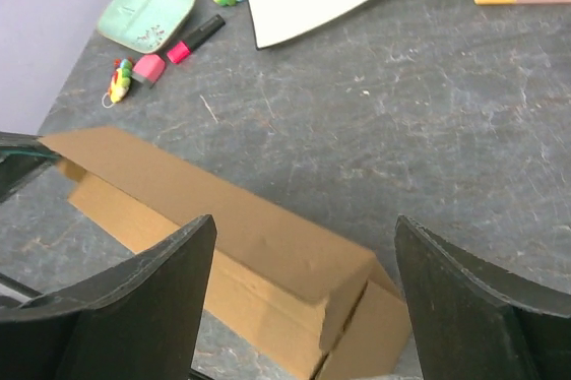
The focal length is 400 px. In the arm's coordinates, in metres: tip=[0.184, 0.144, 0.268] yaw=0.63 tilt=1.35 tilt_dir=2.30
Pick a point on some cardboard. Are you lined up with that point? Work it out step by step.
Cardboard: pixel (307, 295)
Spot straight below the gripper: (349, 259)
Offset right in the picture ≈ -0.013 m
Offset up in the picture ≈ -0.019 m
Picture right, in the arm's axes = (cos(yaw), sin(yaw)) = (cos(0.63), sin(0.63)) = (0.808, 0.589)
Picture up, in the arm's axes = (-sin(yaw), cos(yaw)) = (-0.589, 0.808)
Move = offset right * picture right + offset up * picture up = -0.013 * (0.808, 0.589) + (-0.019) * (-0.589, 0.808) = (0.001, -0.023) m
Target = tip + move = (0.184, 0.144) + (0.001, -0.023) = (0.185, 0.121) m
Distance to move = sqrt(0.001^2 + (-0.023)^2) = 0.023 m
Lined up (within 0.02 m)? 0.023 >= 0.02, so no
